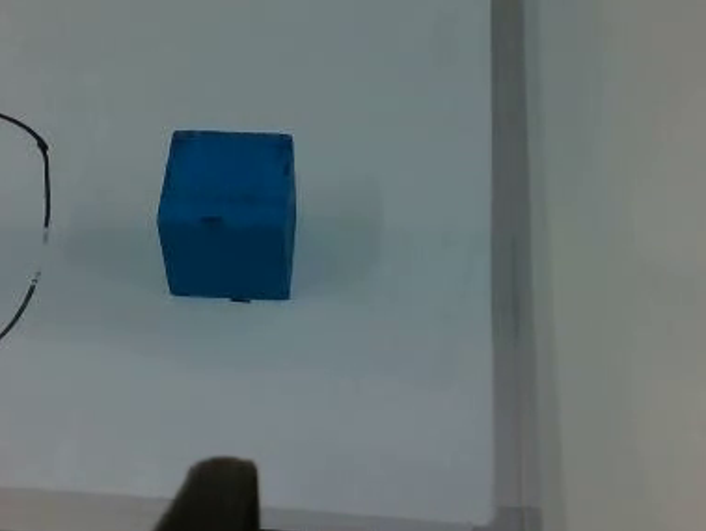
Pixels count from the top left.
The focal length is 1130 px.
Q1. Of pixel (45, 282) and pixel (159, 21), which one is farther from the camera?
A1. Pixel (159, 21).

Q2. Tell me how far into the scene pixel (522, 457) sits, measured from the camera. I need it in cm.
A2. About 42 centimetres.

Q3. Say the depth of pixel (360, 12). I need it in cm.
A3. About 58 centimetres.

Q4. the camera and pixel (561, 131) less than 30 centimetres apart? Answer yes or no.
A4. No.

